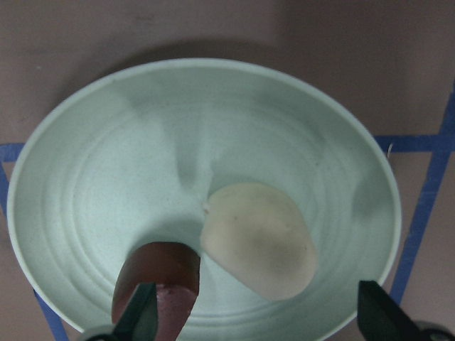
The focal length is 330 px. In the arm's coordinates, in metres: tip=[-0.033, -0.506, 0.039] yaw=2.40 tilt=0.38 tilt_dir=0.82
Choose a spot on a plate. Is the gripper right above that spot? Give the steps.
Plate: pixel (116, 174)
Spot straight below the gripper: (254, 289)
Offset right in the picture ≈ -0.072 m
Offset up in the picture ≈ 0.044 m
Picture right, in the arm's axes = (cos(yaw), sin(yaw)) = (cos(2.40), sin(2.40)) = (-0.737, 0.675)
Picture up, in the arm's axes = (-sin(yaw), cos(yaw)) = (-0.675, -0.737)
Move = offset right * picture right + offset up * picture up = -0.072 * (-0.737, 0.675) + 0.044 * (-0.675, -0.737) = (0.023, -0.081) m
Target = tip + move = (-0.033, -0.506) + (0.023, -0.081) = (-0.010, -0.587) m
Distance to move = sqrt(0.023^2 + (-0.081)^2) = 0.084 m
Lined up (within 0.02 m)? 0.084 >= 0.02, so no
